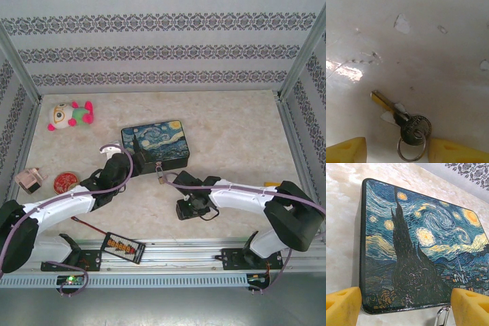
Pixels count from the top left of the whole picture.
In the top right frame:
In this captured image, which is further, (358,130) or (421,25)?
(358,130)

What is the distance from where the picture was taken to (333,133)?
0.320ft

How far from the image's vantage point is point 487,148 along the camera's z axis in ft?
0.292

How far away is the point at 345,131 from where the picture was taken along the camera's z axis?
0.096 m

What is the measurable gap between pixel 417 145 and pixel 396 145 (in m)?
0.011

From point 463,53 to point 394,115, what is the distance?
0.041 m

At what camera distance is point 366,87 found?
0.281 feet

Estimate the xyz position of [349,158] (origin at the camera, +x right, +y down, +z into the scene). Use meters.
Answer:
(-0.022, 0.029, 0.069)

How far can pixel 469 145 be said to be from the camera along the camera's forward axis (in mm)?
90

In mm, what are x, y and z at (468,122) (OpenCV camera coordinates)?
(27, 19, 86)

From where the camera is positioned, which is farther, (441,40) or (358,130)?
(358,130)

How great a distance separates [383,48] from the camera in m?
0.078

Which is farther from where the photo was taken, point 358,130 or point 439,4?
point 358,130

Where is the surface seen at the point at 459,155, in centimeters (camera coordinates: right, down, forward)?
(2.0, 2.9, 7.4)

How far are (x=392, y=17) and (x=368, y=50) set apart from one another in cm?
1.7

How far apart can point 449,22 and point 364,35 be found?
0.115 feet

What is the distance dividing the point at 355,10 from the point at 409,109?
0.161ft

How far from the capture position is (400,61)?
7.9cm

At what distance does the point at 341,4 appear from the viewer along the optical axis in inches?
2.91

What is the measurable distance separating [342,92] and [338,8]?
38mm

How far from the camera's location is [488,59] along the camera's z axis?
75mm
